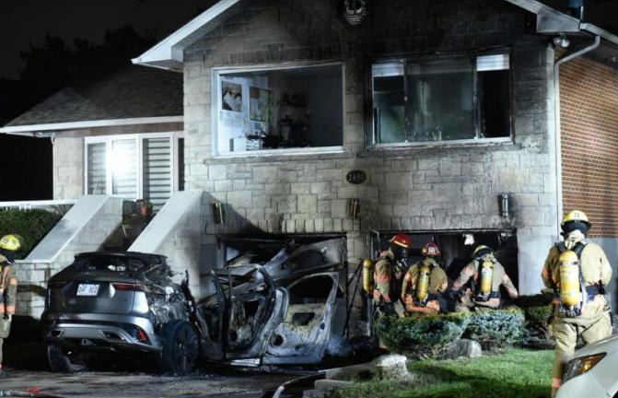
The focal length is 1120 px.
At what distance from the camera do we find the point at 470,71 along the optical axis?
1824cm

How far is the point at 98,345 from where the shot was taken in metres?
14.2

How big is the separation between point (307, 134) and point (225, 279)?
226 inches

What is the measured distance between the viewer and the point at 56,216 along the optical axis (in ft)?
69.3

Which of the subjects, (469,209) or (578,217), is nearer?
(578,217)

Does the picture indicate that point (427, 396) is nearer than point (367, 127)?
Yes

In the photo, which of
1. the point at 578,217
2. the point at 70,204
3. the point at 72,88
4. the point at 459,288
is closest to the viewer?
the point at 578,217

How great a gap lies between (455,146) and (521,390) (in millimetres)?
7377

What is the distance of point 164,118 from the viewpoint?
2268cm

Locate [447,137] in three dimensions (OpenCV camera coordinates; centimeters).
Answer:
(227, -101, 1838)

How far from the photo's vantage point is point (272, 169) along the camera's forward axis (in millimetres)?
19140

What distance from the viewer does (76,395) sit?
40.2 feet

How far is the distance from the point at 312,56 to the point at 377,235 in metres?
3.22

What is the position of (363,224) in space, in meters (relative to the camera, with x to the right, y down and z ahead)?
(0.90, 0.42, 18.47)

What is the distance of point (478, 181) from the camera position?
703 inches

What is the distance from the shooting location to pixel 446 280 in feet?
54.0

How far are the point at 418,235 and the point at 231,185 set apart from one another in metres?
3.39

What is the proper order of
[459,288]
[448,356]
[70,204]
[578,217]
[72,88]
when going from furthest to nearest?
[72,88]
[70,204]
[459,288]
[448,356]
[578,217]

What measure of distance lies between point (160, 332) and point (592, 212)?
838 centimetres

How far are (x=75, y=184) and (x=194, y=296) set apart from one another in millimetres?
6739

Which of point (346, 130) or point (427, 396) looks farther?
point (346, 130)

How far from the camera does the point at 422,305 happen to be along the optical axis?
16.1 meters

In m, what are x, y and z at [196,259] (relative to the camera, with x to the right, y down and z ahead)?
(-1.93, 1.03, 19.12)
